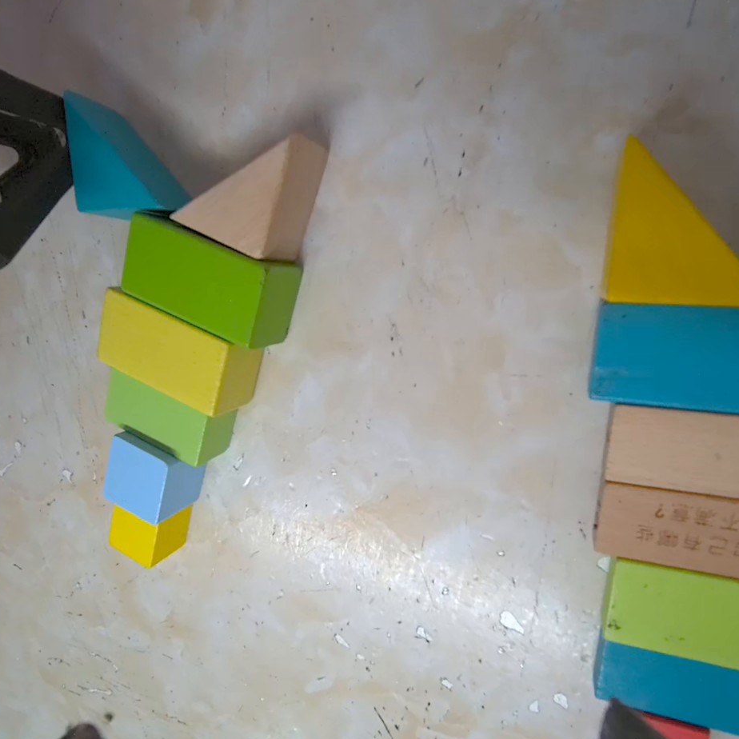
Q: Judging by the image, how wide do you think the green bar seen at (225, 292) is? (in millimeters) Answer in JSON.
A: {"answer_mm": 30}
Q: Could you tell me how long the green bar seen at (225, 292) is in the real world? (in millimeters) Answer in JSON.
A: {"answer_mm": 67}
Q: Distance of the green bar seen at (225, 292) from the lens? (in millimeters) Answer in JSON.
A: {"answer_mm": 197}
